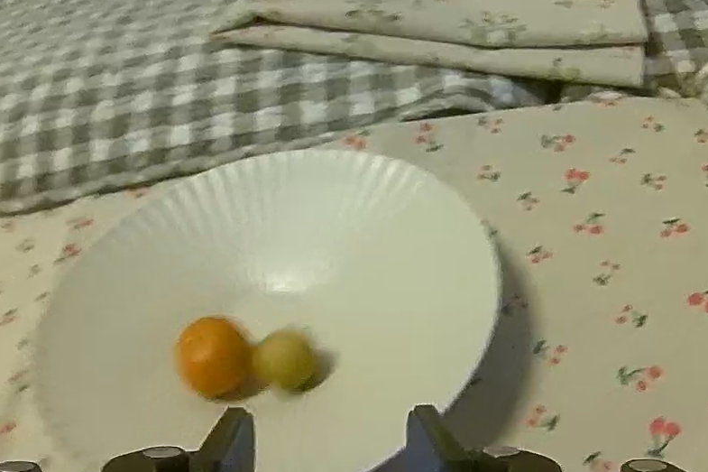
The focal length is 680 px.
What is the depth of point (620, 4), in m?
0.393
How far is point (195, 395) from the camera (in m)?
0.297
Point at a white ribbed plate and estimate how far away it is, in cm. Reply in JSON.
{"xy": [357, 250], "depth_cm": 33.0}
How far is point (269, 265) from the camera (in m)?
0.345
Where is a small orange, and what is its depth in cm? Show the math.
Position in the image: (212, 352)
Opposite edges: (190, 325), (235, 390)
Apparent size = √((235 − 190)² + (390 − 325)²) = 79 px
Actual size ≈ 3.5 cm
Distance = focal length × actual size / apparent size = 680 × 3.5 / 79 = 30.1 cm
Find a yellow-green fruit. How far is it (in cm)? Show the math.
Position in the image: (282, 360)
Opposite edges: (252, 359), (316, 359)
Apparent size = 316 − 252 = 64 px
Actual size ≈ 2.7 cm
Distance = focal length × actual size / apparent size = 680 × 2.7 / 64 = 28.7 cm
